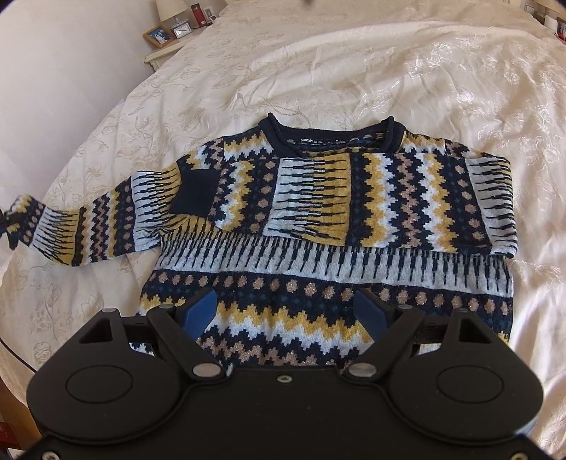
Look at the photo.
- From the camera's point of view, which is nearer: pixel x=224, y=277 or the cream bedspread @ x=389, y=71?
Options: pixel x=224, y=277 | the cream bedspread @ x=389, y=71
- pixel x=224, y=277
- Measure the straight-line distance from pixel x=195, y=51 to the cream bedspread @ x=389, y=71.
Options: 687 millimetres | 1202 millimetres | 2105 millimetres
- 687 millimetres
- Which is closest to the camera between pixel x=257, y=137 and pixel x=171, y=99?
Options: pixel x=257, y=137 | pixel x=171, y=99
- pixel x=257, y=137
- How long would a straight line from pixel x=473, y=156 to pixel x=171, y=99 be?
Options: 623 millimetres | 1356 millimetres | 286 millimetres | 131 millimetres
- 623 millimetres
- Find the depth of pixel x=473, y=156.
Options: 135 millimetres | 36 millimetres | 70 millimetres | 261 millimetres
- 261 millimetres
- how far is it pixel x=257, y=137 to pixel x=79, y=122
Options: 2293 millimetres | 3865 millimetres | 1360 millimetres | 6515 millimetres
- 1360 millimetres
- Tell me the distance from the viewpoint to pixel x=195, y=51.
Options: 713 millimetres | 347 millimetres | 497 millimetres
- 713 millimetres
